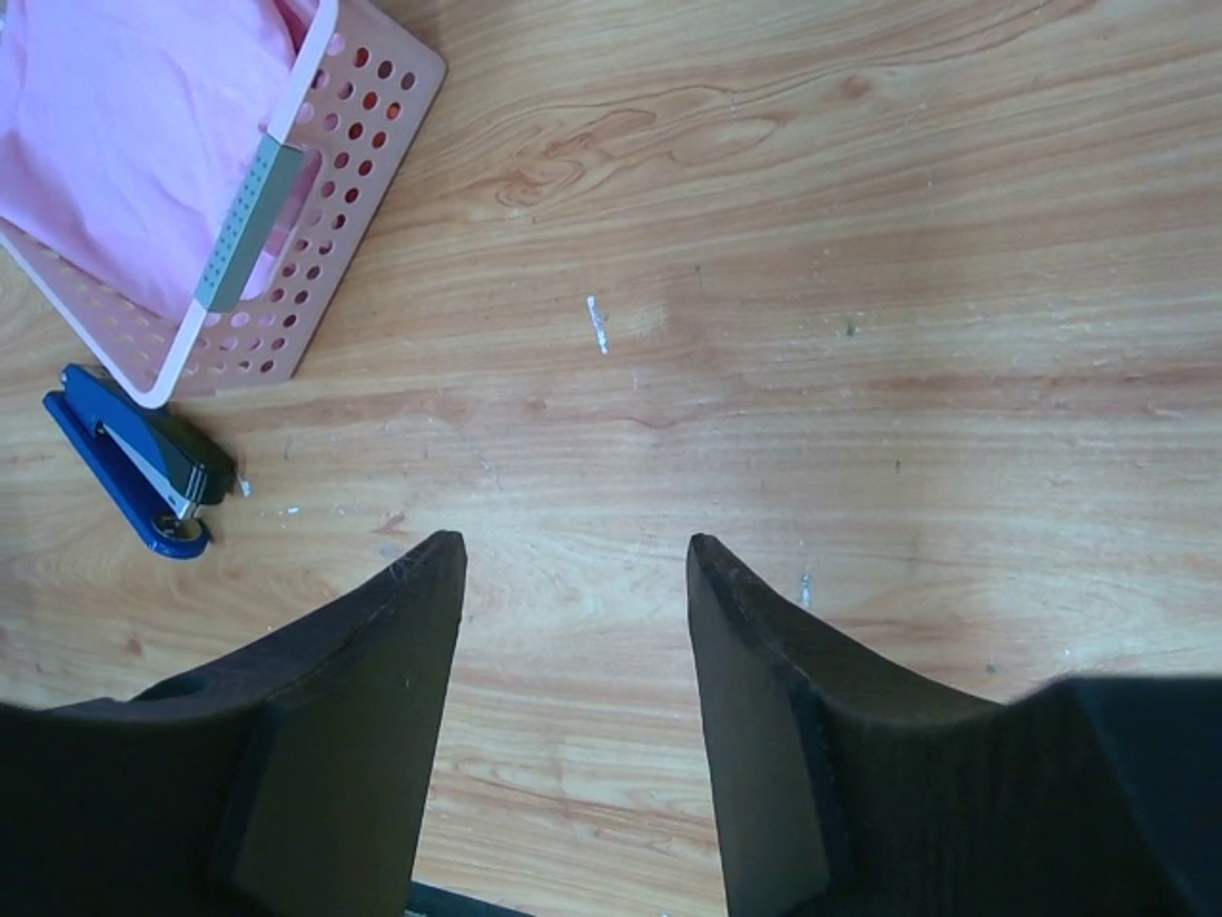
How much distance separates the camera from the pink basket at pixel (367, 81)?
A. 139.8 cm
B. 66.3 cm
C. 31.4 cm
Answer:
C
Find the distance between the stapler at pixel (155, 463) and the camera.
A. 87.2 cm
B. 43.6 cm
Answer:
B
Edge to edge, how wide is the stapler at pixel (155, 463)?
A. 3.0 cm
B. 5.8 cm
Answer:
B
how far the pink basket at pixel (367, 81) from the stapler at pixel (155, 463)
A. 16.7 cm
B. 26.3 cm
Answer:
B
